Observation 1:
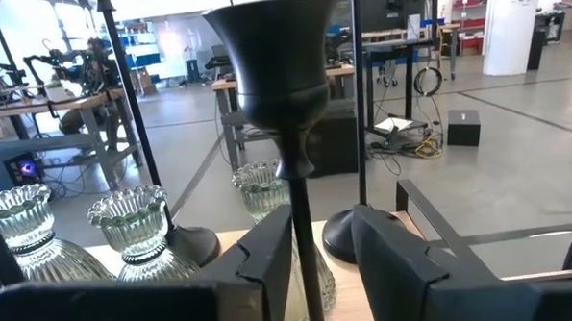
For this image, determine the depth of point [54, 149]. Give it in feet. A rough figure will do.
9ft

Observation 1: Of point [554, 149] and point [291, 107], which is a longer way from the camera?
point [554, 149]

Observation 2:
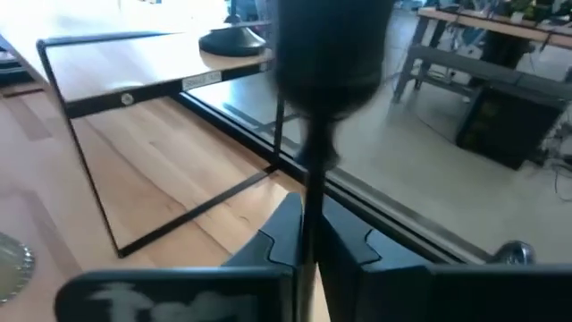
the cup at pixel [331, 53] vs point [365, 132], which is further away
point [365, 132]

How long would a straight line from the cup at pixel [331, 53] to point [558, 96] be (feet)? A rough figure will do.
8ft

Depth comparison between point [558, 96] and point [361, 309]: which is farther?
point [558, 96]

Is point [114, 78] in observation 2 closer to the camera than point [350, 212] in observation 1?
yep

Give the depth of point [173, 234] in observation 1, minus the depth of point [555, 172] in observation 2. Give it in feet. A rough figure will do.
-6ft

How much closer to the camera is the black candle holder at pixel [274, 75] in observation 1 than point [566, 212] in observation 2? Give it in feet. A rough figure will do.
5ft

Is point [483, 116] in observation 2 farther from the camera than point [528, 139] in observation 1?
nope

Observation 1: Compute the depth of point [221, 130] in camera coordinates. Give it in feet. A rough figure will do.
14ft

